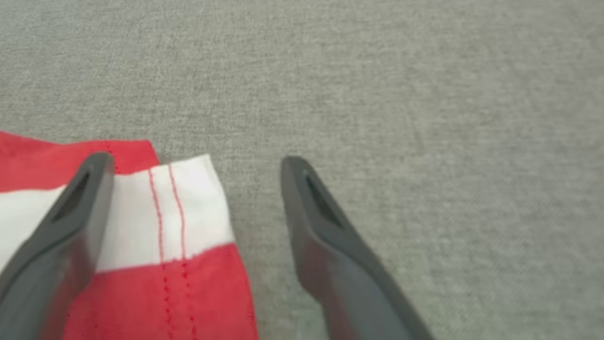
- the depth at the spot at pixel <93, 221>? No need to be exact. Don't use digits.
- three inches
- Estimate the distance between the camera and the spot at pixel <500, 272>. No need to be exact. Don't use digits.
- four inches
- Guess how far the spot at pixel <499, 187> is from the lens. No need to be exact. Don't use digits.
- five inches
- Does the spot at pixel <353, 197> sit beyond the 3 inches mark from the camera?
- yes
- Find the depth of the spot at pixel <18, 91>. No need to be exact. Don't use digits.
- six inches
- how far away is the spot at pixel <231, 323> from the camera in this shot
No need to be exact. Don't use digits.
- four inches
- what's the real distance the spot at pixel <18, 91> to the spot at pixel <93, 221>
No need to be exact. Don't use digits.
- five inches
